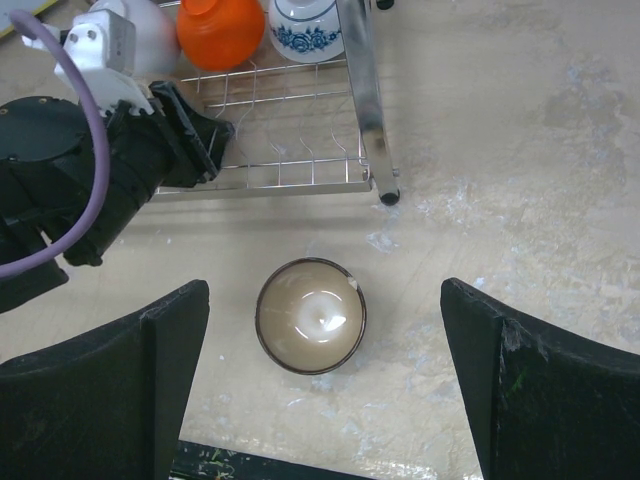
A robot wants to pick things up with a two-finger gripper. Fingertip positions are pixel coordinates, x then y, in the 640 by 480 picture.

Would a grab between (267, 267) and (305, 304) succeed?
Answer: Yes

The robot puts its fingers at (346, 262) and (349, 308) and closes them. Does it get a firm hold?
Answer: No

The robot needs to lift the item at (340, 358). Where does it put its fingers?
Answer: [[319, 291], [324, 253]]

